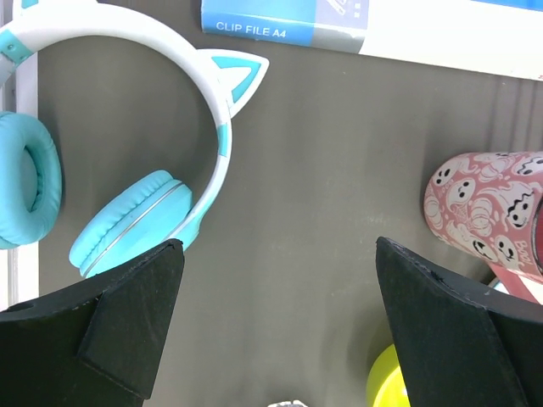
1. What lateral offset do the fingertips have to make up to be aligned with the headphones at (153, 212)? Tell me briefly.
My estimate is 3.0 in to the left.
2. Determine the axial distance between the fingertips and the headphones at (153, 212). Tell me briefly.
Something like 1.8 in.
